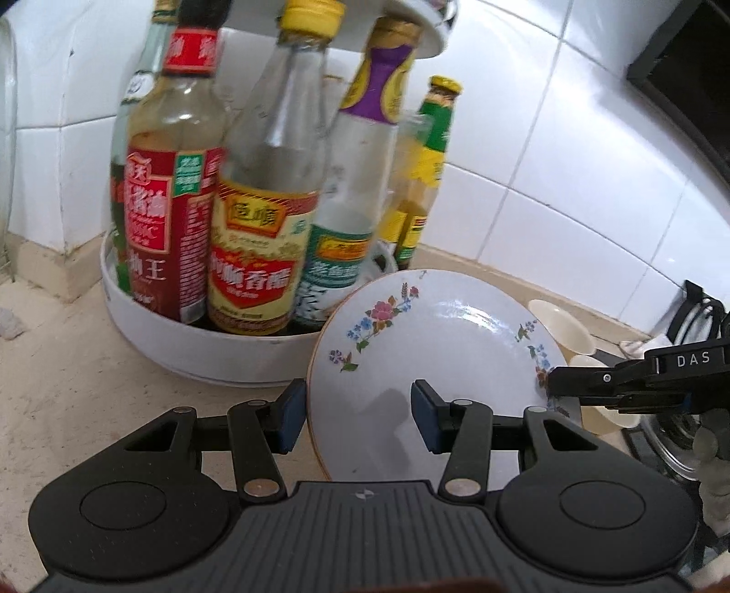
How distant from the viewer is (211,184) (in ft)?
0.582

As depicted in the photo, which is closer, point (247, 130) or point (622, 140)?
point (247, 130)

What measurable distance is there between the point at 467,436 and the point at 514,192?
0.445m

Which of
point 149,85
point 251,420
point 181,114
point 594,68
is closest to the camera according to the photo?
point 251,420

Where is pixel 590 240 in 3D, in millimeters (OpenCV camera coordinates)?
(367, -106, 449)

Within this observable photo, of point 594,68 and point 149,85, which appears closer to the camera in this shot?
point 149,85

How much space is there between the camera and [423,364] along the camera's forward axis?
183 millimetres

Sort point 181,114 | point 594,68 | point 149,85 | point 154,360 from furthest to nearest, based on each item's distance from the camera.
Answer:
point 594,68 > point 154,360 > point 149,85 > point 181,114

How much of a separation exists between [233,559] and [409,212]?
38.2 centimetres

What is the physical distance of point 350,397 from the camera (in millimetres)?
157

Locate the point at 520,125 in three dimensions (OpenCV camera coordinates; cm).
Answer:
(21.6, -24.6, 38.0)

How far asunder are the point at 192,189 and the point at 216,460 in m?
0.166

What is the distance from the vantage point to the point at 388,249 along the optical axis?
408 mm

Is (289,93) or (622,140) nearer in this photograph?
(289,93)

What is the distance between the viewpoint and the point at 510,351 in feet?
0.653

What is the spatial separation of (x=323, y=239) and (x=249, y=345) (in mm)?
87

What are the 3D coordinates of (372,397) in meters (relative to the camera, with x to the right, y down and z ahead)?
(0.005, 0.044, 0.162)

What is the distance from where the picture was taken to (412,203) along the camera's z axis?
0.377m

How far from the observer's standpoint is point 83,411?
174 millimetres

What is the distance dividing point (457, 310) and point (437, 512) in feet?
0.535

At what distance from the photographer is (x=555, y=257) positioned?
475 mm

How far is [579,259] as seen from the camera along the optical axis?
0.469m

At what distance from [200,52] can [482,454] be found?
21.3cm
